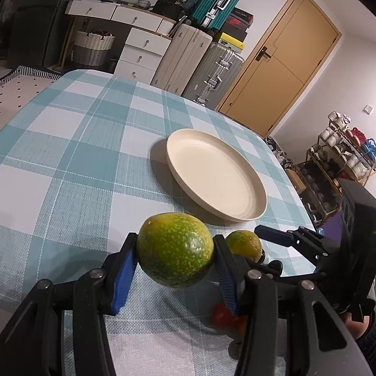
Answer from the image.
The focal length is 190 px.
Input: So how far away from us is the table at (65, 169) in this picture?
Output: Approximately 194 mm
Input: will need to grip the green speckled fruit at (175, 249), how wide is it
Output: Approximately 46 mm
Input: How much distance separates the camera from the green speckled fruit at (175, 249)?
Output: Approximately 95 mm
